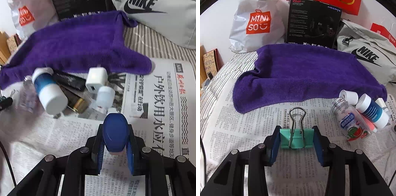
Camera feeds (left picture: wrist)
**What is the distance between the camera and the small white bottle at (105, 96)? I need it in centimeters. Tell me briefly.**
Along the camera's viewing axis, the small white bottle at (105, 96) is 14.6 cm out.

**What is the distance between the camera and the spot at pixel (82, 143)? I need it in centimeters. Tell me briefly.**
Along the camera's viewing axis, the spot at pixel (82, 143) is 13.9 cm out.

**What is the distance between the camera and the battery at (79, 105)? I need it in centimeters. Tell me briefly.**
Along the camera's viewing axis, the battery at (79, 105) is 16.1 cm out.

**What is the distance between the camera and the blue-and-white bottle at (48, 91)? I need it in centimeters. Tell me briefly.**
Along the camera's viewing axis, the blue-and-white bottle at (48, 91) is 14.4 cm out.

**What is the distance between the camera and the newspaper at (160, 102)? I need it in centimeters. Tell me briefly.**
Along the camera's viewing axis, the newspaper at (160, 102) is 13.8 cm out.

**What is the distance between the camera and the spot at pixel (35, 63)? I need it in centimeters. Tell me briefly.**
Along the camera's viewing axis, the spot at pixel (35, 63) is 20.4 cm out.

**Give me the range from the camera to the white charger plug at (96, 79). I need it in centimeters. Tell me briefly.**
The white charger plug at (96, 79) appears at a camera distance of 15.5 cm.

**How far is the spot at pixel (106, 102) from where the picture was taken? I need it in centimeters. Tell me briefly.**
From the lens, the spot at pixel (106, 102) is about 14.7 cm away.

